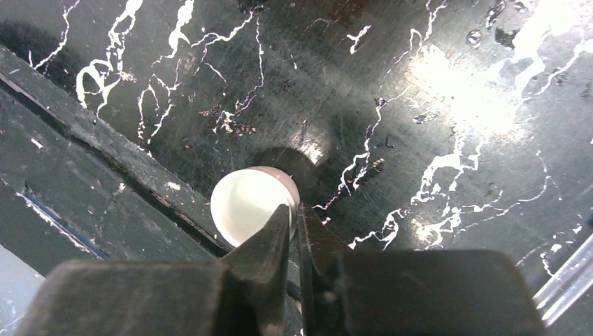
Could you check if the point at (518, 197) is closer to the camera than 10 inches? True or false? true
What distance is there between the point at (259, 89) and the point at (361, 83)? 2.3 inches
depth of the point at (300, 107) 6.8 inches from the camera.
How far into the scene is the point at (378, 71), counting from the camera? 6.3 inches, roughly.
What's the camera depth reading for the point at (15, 138)? It's roughly 9.0 inches from the lens.
What's the z-distance of the point at (259, 89) from the camera? It's 6.9 inches away.
Work out how far the point at (323, 215) is from the camera's viewpoint. Estimated at 7.3 inches.
